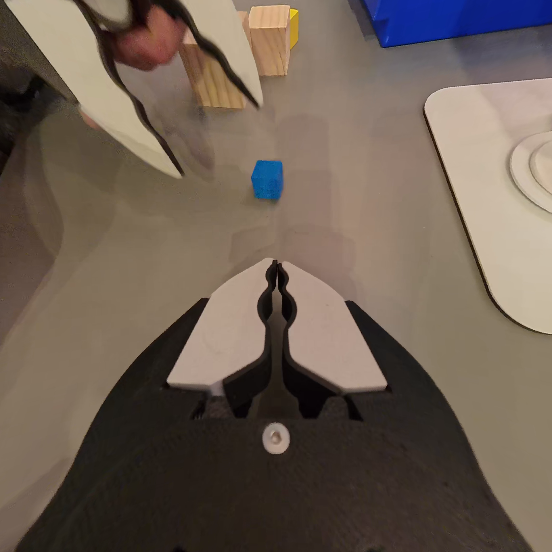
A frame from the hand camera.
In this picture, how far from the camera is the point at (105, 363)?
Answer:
The scene depth at the point at (105, 363) is 0.155 m.
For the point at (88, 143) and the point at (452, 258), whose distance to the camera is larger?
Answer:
Of the point at (88, 143) and the point at (452, 258), the camera is farther from the point at (88, 143).
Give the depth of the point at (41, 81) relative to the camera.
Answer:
In camera coordinates, the point at (41, 81) has a depth of 0.276 m.
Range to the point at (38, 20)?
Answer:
The camera is separated from the point at (38, 20) by 0.105 m.
